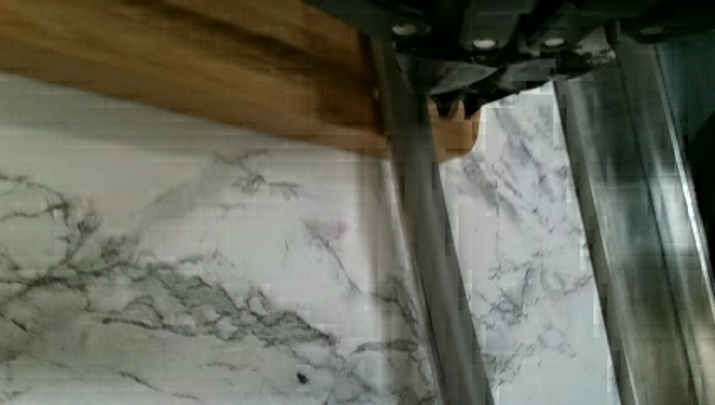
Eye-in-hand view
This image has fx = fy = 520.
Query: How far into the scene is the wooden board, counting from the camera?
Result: Its depth is about 172 millimetres.
